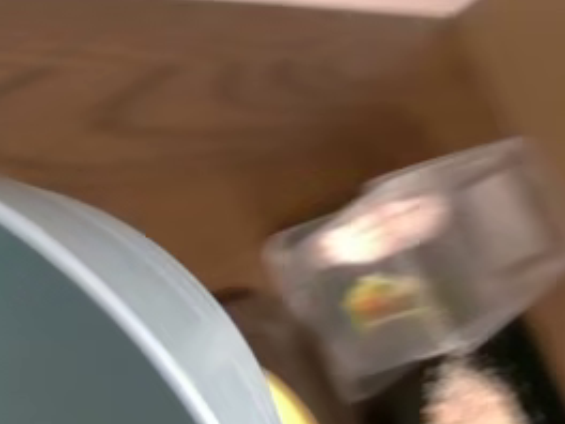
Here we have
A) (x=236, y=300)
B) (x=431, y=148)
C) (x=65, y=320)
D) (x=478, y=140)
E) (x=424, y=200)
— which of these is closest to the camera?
(x=65, y=320)

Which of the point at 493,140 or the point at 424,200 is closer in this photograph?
the point at 424,200

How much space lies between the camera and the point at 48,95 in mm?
457

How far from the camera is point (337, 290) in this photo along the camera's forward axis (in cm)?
52.9

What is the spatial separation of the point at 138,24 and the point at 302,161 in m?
0.175

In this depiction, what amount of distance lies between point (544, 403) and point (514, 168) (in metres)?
0.239

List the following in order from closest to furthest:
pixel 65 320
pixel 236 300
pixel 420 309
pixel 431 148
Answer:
pixel 65 320 → pixel 236 300 → pixel 420 309 → pixel 431 148

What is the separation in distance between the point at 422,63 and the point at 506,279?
1.036ft

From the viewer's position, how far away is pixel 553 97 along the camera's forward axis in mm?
977

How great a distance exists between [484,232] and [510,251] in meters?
0.034

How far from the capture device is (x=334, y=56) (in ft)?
2.442

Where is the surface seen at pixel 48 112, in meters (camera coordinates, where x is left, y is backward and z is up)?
(0.148, -0.450, 0.062)

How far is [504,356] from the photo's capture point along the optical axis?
2.254 feet

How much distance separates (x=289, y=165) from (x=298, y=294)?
5.05 inches

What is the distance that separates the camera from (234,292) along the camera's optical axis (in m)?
0.484

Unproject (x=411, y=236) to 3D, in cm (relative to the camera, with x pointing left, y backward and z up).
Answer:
(-12.0, -64.4, -2.4)

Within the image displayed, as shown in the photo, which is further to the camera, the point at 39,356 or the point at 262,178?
the point at 262,178

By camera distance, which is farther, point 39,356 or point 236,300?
point 236,300

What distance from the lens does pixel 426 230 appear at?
671 mm

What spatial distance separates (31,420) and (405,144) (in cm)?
67.1

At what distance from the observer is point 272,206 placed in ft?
1.832

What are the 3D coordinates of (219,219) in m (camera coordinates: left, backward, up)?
(0.046, -0.511, -0.006)

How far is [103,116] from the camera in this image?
1.580 ft
